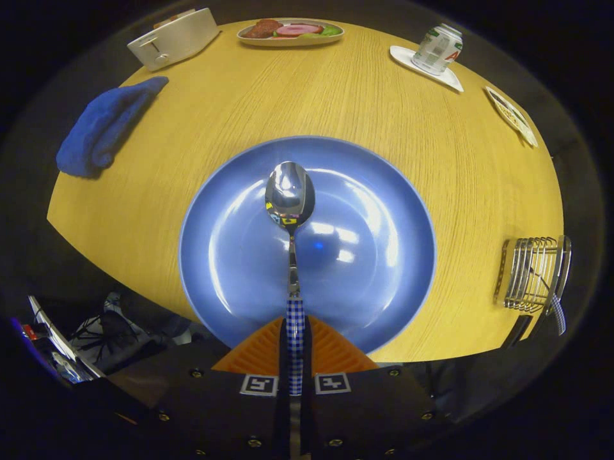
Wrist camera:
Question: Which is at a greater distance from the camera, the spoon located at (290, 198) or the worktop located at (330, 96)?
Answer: The farther one is the worktop.

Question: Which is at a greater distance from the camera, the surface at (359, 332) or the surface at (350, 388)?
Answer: The farther one is the surface at (359, 332).

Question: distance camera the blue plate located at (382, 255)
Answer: I'd say 17.5 cm.

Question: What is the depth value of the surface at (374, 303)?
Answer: Somewhere near 17.0 cm.

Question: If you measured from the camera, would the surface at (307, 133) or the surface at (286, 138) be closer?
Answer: That would be the surface at (286, 138).

